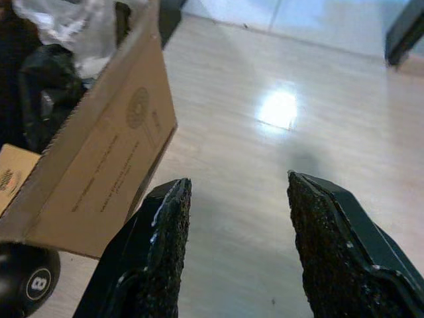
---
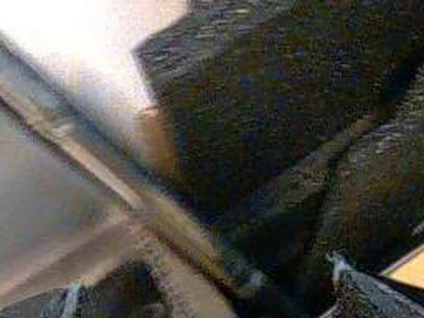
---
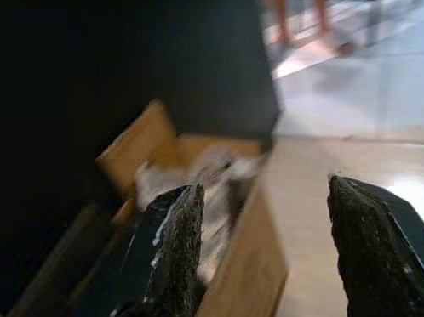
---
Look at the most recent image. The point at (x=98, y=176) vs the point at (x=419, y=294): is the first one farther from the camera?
yes

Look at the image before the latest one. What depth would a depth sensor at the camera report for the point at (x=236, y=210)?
35.3cm

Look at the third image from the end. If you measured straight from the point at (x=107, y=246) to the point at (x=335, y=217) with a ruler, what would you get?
5.9cm

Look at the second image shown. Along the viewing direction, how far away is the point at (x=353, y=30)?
29.7cm

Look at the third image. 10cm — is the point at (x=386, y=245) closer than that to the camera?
yes

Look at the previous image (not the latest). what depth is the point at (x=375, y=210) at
36.0cm

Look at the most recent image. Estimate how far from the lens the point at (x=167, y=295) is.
6.8cm

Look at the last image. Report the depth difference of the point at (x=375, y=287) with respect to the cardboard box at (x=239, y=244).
-46.8cm

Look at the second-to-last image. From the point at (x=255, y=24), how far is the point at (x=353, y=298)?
17.5cm

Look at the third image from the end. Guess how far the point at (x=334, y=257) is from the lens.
6.8cm

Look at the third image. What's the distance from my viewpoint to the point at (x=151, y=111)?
61.5cm

